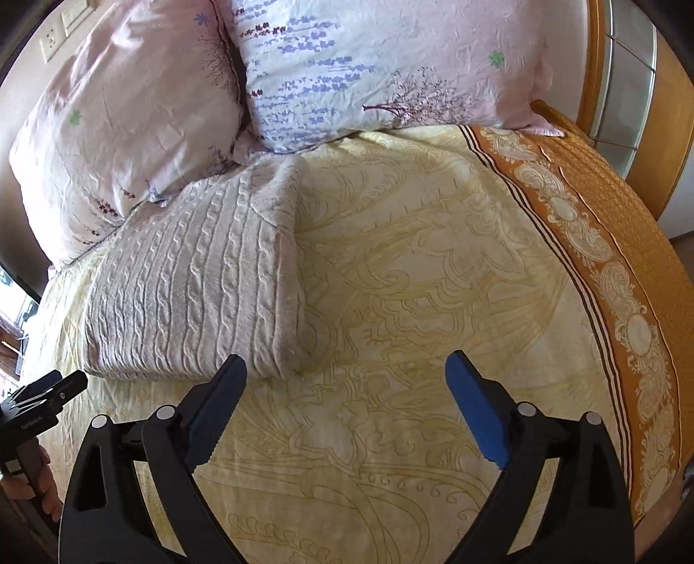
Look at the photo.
Q: From where this photo was taken, how far away is the surface at column 281, row 346? Use cm.
A: About 12 cm
Q: What's the depth of the surface at column 191, row 125 in this frame? Use cm.
A: About 24 cm
Q: What's the distance to the surface at column 141, row 181 from the camera position? Use cm.
A: About 26 cm
Q: Camera distance of the surface at column 240, row 338? Use cm.
A: About 13 cm
Q: Please report the distance between the lens and the surface at column 276, row 404. Use cm.
A: About 14 cm
